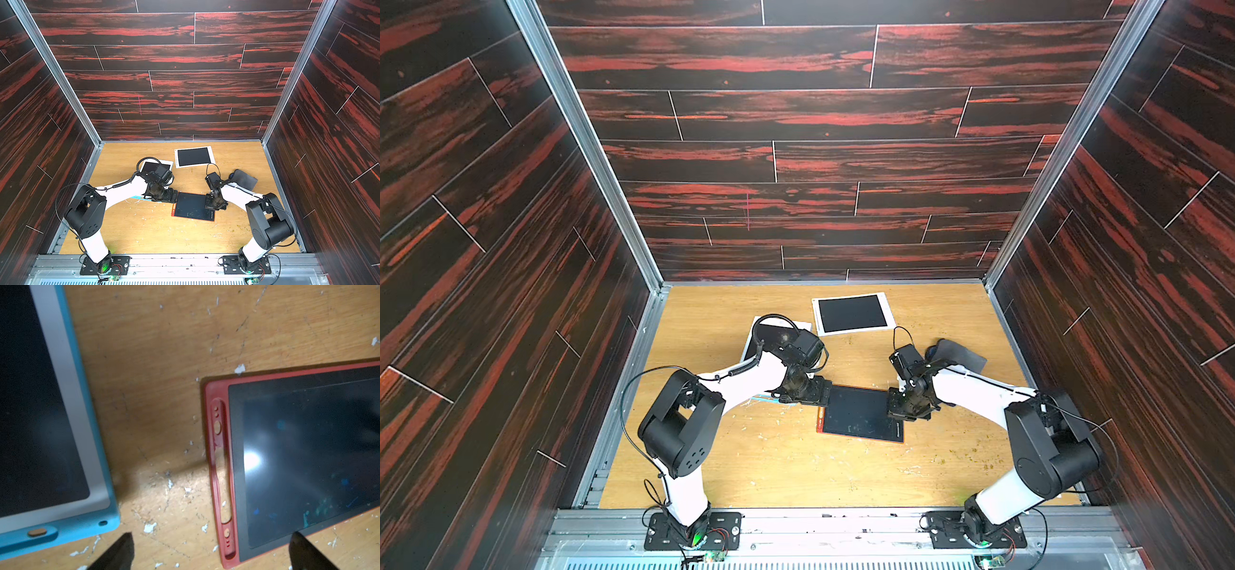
is the gripper right of the blue tablet located at column 16, row 416
Write 1 for yes and 0 for no.
=> 1
Do the fingers need to come up or go down in the wrist cam's view to aim at the blue tablet located at column 16, row 416? Answer in a sentence.
=> In the camera picture, the vertical way to aim at the blue tablet located at column 16, row 416 is up.
Would the blue tablet located at column 16, row 416 remain out ahead of the end effector after it moves 3 cm forward? Write 1 for yes and 0 for no.
=> 0
